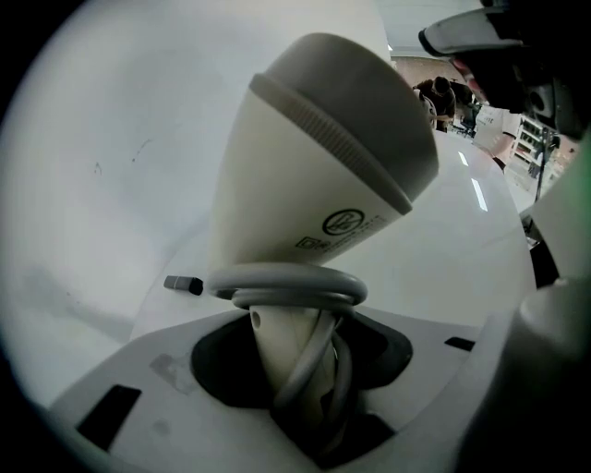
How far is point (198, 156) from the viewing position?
20.8 centimetres

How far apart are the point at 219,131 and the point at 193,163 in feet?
0.27

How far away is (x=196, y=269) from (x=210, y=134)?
24.7 centimetres

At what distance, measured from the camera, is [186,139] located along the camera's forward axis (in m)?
0.18

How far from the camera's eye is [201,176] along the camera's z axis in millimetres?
229

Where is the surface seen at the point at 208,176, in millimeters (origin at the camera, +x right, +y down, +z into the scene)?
(-178, -117, 239)

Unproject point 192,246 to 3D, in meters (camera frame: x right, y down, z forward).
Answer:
(-0.189, 0.019, 0.216)

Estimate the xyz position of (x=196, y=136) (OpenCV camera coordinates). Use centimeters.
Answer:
(-18.5, -18.2, 19.0)

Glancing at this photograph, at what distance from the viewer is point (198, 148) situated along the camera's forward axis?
20.2cm

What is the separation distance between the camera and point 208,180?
0.792 feet

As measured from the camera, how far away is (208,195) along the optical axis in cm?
25.3

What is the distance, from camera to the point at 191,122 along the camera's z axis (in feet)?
0.56

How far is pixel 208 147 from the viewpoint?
0.706 feet

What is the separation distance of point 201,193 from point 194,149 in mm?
87

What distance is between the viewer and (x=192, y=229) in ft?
0.82

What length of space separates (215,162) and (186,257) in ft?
0.63
